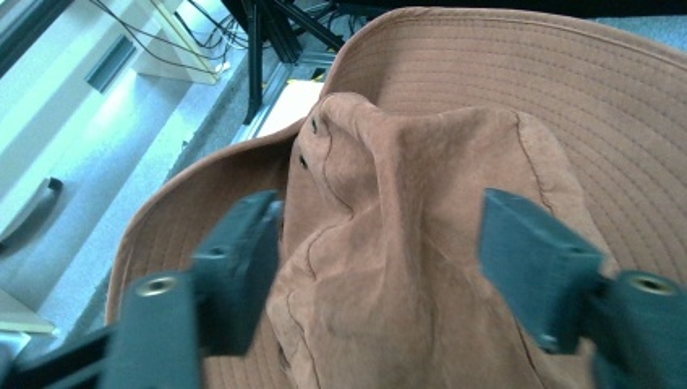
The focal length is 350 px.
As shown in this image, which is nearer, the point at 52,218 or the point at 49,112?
the point at 49,112

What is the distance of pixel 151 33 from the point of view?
4.159 ft

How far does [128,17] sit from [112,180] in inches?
26.73

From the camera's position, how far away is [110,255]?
1.320 metres

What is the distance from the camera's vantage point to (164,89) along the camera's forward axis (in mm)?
1680

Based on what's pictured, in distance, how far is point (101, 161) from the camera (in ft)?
5.183

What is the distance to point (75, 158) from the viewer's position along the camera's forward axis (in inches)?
64.65

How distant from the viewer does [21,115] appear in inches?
40.86

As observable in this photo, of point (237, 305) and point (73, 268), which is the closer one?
point (237, 305)

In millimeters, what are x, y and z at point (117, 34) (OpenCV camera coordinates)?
(-763, -539, 1175)

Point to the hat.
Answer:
(422,243)

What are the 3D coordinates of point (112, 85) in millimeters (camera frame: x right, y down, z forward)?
(-807, -383, 1218)

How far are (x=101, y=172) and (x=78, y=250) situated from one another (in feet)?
1.183

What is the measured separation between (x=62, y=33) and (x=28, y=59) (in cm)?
12.1

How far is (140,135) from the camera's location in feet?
5.191

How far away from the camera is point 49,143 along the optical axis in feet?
3.676

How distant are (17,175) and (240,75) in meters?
0.875

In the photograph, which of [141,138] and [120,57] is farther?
[141,138]
